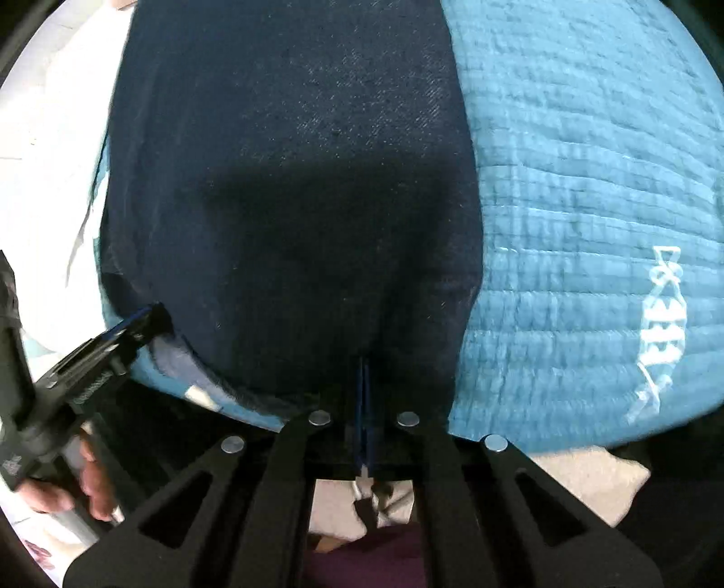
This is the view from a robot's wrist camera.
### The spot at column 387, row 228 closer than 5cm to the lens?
No.

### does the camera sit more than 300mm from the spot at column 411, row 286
No.

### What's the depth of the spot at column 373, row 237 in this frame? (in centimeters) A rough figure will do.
11cm.

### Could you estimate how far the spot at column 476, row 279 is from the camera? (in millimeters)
103mm.

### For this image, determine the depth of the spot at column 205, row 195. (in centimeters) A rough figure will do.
12cm.

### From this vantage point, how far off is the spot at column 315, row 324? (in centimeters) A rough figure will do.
12cm.

